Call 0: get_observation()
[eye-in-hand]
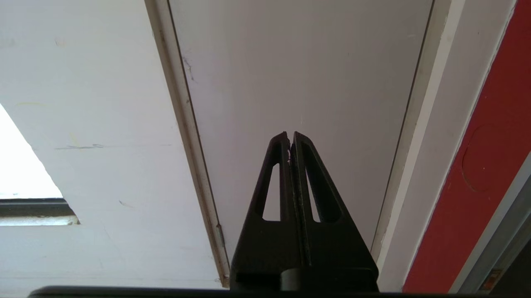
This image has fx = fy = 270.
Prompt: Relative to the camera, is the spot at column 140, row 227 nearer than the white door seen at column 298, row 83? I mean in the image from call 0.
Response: No

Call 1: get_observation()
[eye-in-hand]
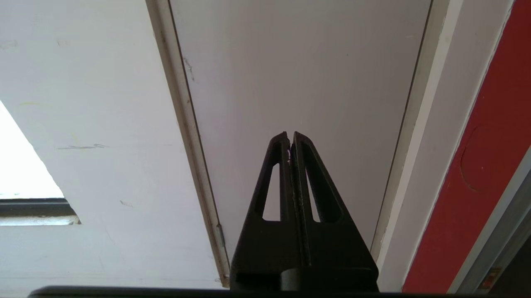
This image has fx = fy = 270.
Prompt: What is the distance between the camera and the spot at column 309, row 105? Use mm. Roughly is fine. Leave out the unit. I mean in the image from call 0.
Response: 639

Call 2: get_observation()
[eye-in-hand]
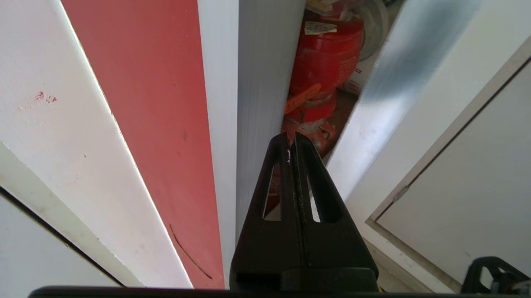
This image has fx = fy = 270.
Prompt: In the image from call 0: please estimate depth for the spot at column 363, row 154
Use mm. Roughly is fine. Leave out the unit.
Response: 704

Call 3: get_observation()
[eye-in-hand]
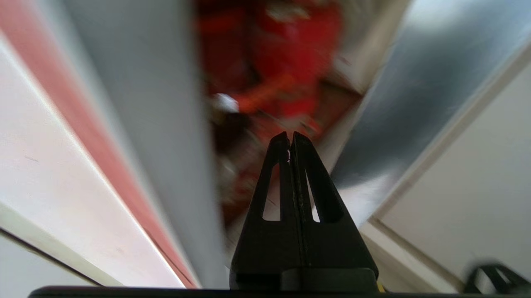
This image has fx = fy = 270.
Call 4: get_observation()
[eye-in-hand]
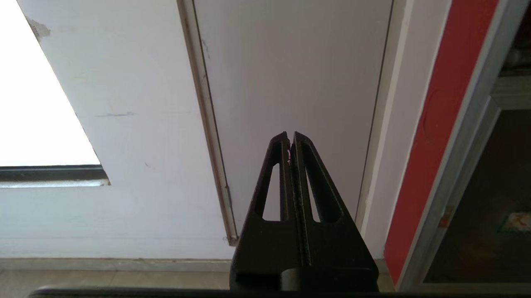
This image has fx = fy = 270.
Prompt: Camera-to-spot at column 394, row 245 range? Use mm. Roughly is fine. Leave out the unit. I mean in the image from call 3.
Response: 1253

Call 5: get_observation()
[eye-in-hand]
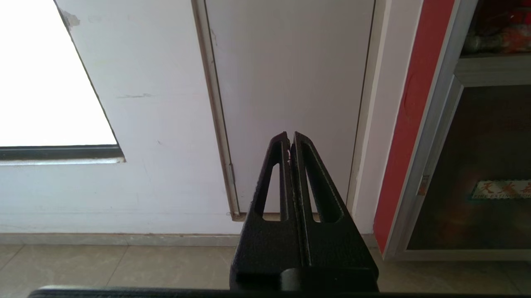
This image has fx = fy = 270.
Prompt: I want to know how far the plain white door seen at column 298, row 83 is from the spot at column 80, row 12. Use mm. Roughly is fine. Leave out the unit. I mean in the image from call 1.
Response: 461

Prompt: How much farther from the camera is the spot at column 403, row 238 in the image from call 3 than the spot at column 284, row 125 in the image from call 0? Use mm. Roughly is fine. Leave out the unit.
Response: 523

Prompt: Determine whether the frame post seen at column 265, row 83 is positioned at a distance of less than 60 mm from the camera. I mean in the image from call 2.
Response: No

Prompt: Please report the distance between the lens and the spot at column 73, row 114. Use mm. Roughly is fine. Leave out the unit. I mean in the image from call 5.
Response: 1148

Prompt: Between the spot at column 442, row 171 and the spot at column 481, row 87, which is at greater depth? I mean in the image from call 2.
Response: spot at column 442, row 171

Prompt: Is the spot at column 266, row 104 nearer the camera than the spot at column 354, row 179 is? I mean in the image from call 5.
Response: Yes

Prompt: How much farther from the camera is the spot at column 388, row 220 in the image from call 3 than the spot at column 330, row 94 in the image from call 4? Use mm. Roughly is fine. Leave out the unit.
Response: 343

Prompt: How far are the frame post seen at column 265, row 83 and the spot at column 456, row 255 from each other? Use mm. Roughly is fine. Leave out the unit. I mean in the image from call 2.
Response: 1342

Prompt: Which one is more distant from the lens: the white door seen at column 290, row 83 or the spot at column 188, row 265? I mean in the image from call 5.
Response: spot at column 188, row 265

